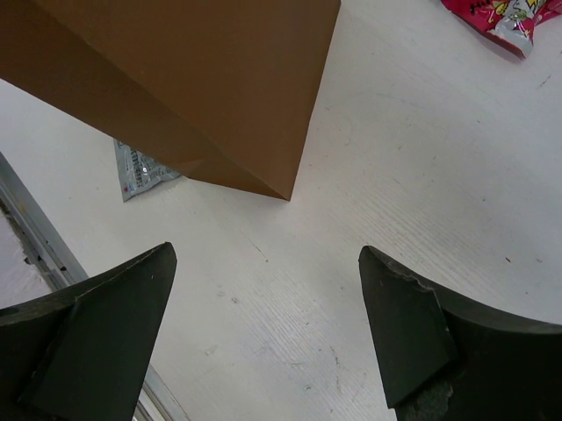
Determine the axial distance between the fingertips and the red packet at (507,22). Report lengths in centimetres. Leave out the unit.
22.3
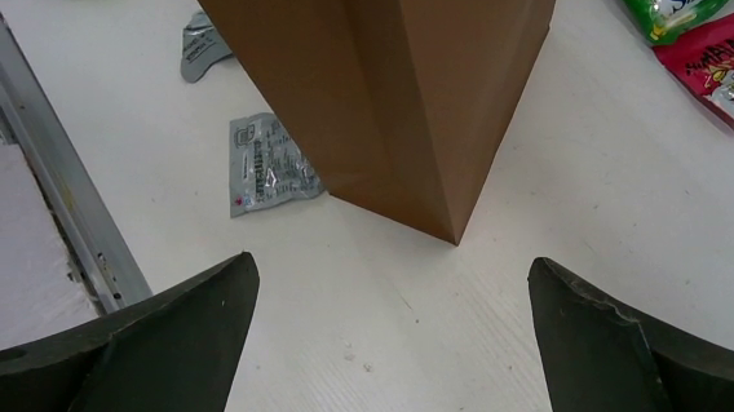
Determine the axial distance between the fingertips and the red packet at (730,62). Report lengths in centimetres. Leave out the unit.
26.0
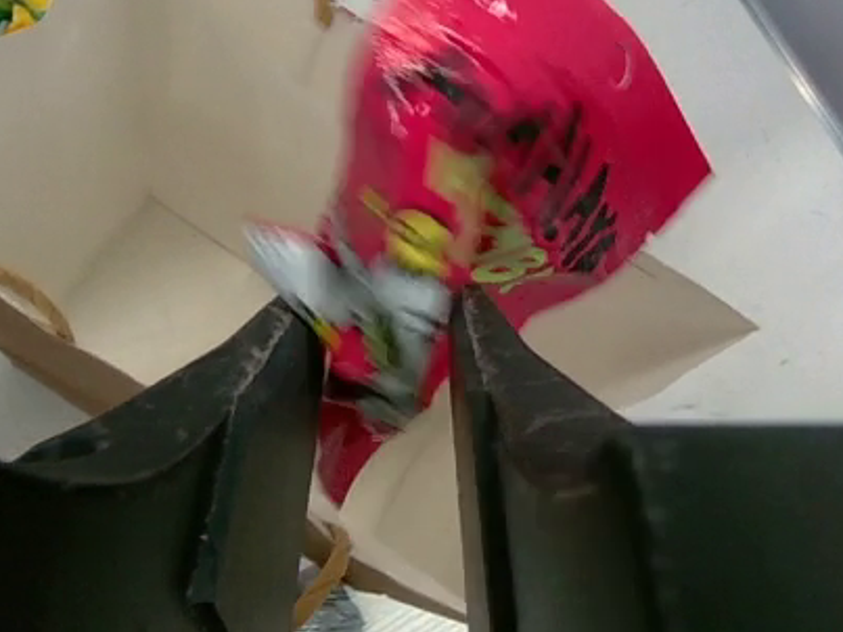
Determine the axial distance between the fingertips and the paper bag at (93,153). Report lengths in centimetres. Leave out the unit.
13.1
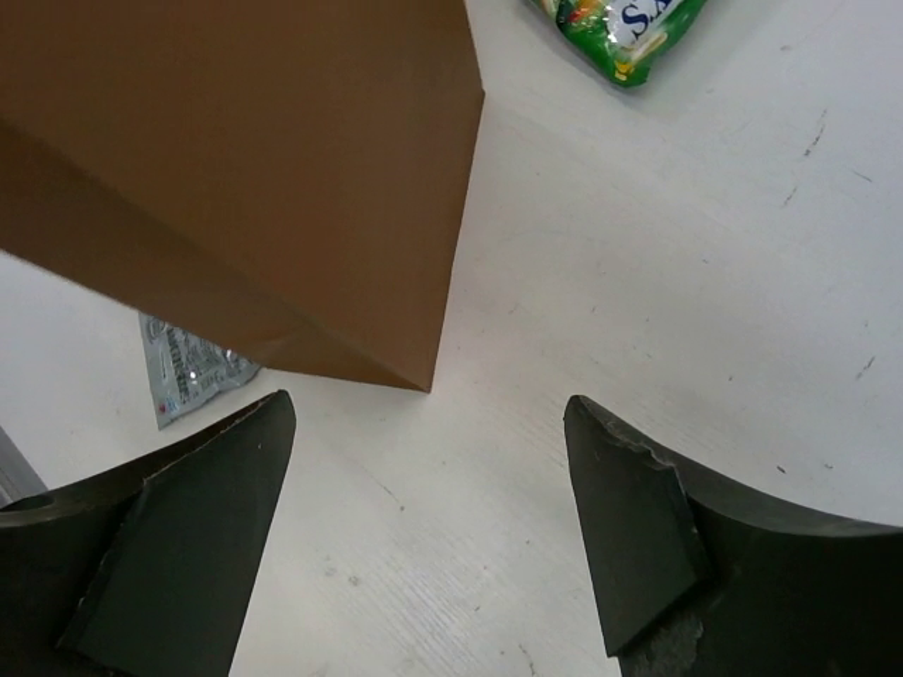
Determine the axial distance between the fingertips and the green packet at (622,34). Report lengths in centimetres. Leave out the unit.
28.2
